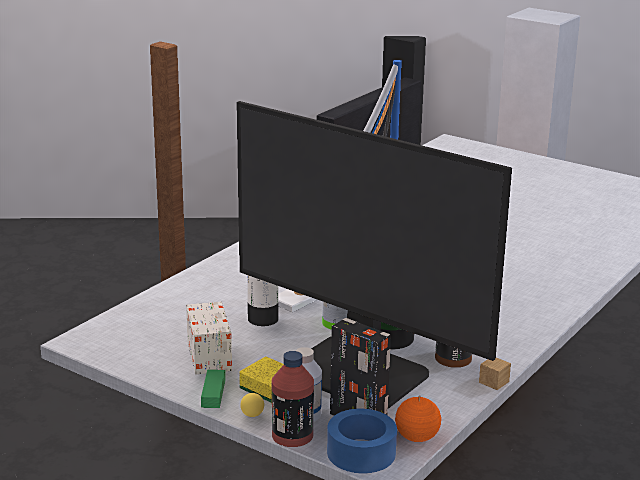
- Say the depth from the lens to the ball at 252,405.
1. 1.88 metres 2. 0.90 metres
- 1. 1.88 metres
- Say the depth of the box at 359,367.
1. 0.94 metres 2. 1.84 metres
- 2. 1.84 metres
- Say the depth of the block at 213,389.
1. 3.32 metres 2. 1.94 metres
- 2. 1.94 metres
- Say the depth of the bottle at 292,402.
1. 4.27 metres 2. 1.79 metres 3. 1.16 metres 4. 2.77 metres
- 2. 1.79 metres
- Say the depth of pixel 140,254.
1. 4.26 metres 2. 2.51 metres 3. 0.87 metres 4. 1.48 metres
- 1. 4.26 metres
